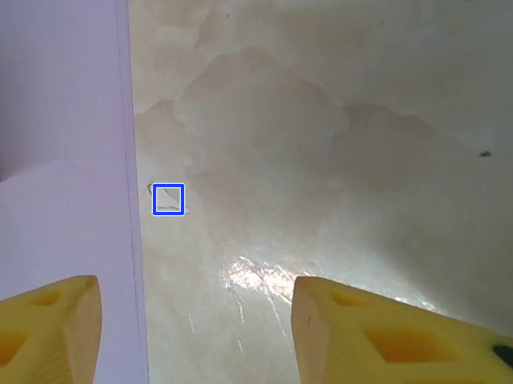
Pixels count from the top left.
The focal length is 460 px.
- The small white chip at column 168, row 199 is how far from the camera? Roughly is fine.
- The small white chip at column 168, row 199 has a depth from the camera of 6 inches.
